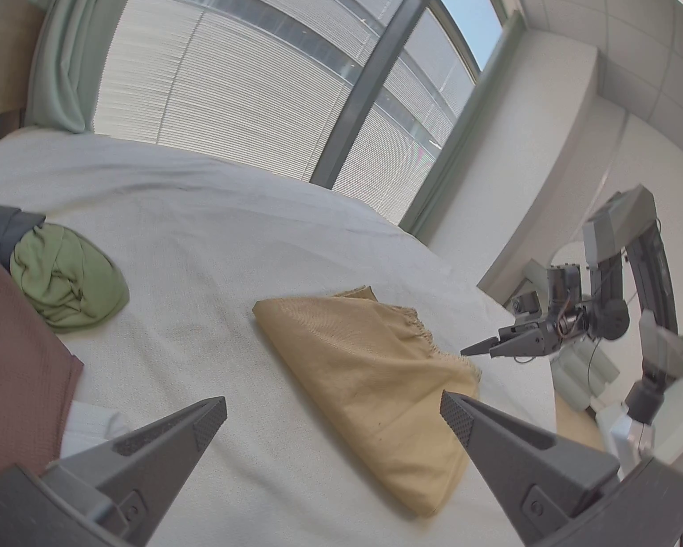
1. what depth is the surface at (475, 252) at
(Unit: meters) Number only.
1.815
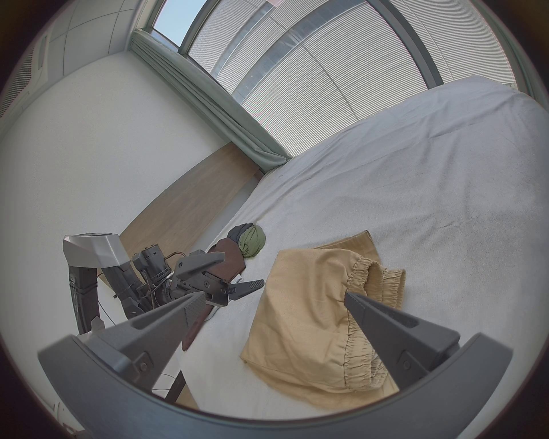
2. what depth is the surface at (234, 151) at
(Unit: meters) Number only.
1.299
